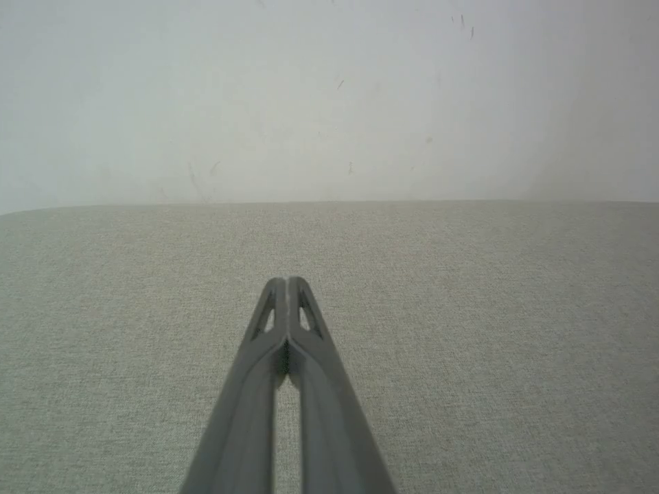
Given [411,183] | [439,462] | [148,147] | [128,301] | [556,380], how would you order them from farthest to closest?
[411,183], [148,147], [128,301], [556,380], [439,462]

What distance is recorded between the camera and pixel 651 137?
627mm

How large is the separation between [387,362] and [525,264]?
0.18m

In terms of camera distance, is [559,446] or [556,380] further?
[556,380]

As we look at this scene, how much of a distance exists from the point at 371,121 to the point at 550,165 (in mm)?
345

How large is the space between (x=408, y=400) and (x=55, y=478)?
19.5cm

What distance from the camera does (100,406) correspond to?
0.19 meters

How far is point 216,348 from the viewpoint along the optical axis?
22.6 cm

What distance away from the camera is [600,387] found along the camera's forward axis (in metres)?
0.22

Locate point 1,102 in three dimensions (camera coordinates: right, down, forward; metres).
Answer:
(-0.499, -0.220, 0.450)

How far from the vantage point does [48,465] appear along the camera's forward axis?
0.532 ft

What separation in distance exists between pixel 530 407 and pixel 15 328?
1.167ft

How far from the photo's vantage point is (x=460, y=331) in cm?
25.4

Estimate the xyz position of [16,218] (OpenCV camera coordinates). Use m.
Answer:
(-0.387, -0.035, 0.377)

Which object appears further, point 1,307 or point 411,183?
point 411,183

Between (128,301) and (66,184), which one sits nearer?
(128,301)

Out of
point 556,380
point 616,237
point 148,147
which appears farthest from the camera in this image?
point 148,147

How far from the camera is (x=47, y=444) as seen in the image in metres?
0.17

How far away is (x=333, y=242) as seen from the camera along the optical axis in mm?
347

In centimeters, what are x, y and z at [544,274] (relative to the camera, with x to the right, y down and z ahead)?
(19.0, 2.4, 31.7)

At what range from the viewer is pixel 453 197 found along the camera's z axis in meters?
0.65

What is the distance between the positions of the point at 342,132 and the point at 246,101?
160mm

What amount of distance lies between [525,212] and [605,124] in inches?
13.39
